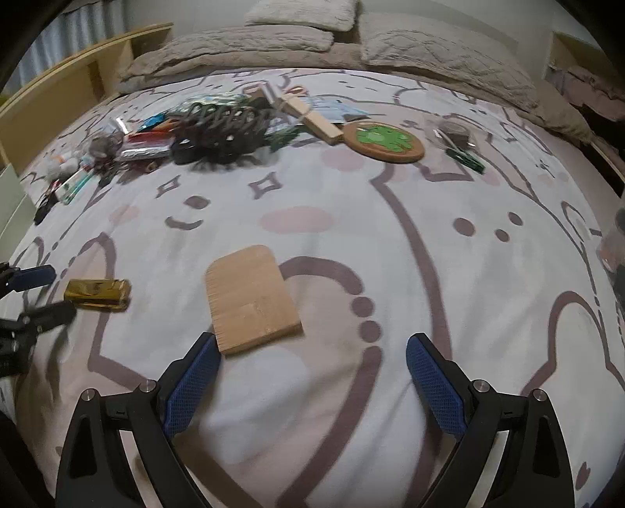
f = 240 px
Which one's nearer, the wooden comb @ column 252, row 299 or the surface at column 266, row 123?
The wooden comb @ column 252, row 299 is nearer the lens.
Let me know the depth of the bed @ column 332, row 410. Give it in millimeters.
Close to 92 mm.
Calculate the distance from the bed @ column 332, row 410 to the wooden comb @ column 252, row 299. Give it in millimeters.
About 65 mm.
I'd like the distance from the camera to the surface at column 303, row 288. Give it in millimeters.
I'd estimate 127 mm.
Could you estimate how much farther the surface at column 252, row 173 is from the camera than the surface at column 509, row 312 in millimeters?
Looks like 76 mm.
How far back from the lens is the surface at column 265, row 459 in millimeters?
The camera is 78 mm from the surface at column 265, row 459.
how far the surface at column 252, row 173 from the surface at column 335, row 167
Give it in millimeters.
~73 mm
